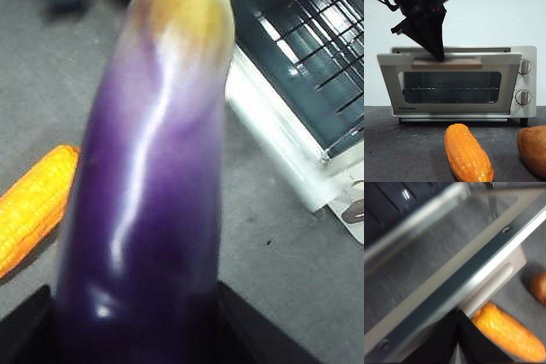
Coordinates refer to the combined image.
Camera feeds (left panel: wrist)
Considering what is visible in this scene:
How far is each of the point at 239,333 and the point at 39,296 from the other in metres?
0.043

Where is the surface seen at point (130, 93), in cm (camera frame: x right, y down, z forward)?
(-1.0, -1.7, 10.1)

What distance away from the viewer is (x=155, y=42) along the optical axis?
0.103 metres

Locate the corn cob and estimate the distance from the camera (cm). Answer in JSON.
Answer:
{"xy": [16, 218], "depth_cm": 37.7}

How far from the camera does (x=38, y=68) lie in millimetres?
450

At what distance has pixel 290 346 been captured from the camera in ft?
0.303

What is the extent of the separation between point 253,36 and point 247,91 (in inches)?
1.77

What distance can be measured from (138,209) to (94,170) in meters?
0.012

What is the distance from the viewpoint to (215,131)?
10.5cm

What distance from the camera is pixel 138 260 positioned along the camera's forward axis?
94 mm

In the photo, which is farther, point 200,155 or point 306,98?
point 306,98

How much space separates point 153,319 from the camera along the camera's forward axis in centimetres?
9.4

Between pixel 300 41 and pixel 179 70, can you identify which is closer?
pixel 179 70

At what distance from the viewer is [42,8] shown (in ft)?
1.530

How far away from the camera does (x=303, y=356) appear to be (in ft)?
0.292

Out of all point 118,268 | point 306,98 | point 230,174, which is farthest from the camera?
point 230,174

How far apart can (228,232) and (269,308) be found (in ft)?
0.232

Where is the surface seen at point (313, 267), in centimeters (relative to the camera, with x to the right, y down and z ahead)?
(11.2, 7.3, 46.6)

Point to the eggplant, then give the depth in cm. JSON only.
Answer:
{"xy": [150, 211], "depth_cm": 9.5}
